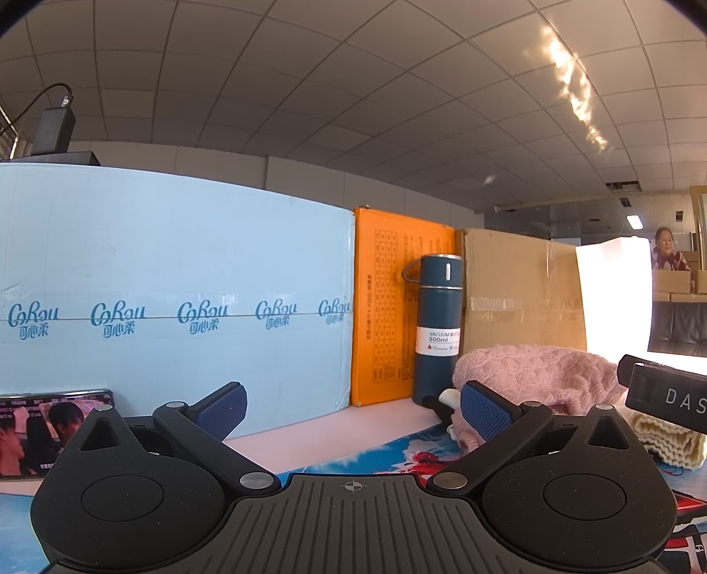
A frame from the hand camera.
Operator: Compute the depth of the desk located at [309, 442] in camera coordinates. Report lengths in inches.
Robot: 13.0 inches
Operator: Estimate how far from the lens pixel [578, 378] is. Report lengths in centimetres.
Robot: 29.0 centimetres
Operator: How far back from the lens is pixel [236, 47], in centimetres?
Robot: 170.0 centimetres
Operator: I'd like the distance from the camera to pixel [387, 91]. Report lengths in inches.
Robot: 93.9 inches
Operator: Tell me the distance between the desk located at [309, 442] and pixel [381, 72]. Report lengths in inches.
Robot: 104.7 inches
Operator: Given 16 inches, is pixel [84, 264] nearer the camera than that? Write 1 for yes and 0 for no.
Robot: 1
